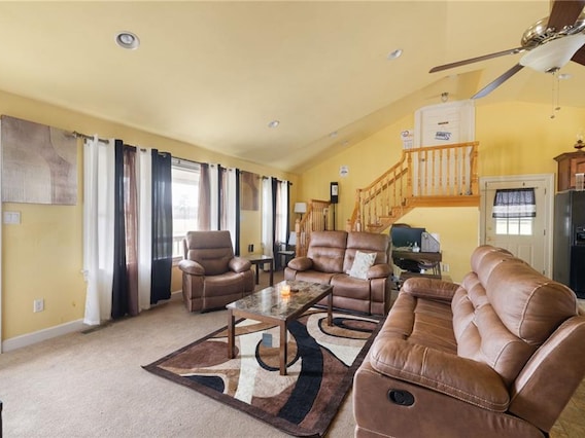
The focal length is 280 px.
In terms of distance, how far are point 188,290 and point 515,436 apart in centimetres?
315

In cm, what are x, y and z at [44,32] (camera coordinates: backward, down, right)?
(-207, -140, -186)

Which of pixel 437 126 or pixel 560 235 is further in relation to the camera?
pixel 437 126

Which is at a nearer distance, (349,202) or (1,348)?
(1,348)

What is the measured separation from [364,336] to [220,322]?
1.59m

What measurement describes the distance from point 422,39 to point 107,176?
3.94m

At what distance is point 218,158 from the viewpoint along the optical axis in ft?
16.0

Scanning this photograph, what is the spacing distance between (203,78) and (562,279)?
19.9 feet

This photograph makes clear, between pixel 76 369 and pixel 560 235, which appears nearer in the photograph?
pixel 76 369

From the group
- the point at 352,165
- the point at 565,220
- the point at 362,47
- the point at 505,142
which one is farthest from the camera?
the point at 352,165

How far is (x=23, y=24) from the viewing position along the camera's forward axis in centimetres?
198

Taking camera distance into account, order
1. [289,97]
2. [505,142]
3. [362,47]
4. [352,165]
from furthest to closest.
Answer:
[352,165] > [505,142] > [289,97] > [362,47]

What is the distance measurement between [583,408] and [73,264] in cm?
447

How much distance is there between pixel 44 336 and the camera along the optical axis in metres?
2.73

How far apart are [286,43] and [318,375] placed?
2983mm

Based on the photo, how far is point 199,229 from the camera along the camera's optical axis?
4527 mm

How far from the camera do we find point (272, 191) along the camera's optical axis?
6.11 m

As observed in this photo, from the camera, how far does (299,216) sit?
7320 mm

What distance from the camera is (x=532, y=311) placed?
3.87 feet

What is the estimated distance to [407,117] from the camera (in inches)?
242

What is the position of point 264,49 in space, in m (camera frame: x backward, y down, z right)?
(-2.73, -1.66, -0.28)

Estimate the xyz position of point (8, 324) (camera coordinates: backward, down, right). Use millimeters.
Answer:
(-2507, 964, -2594)

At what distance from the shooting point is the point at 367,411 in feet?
4.36
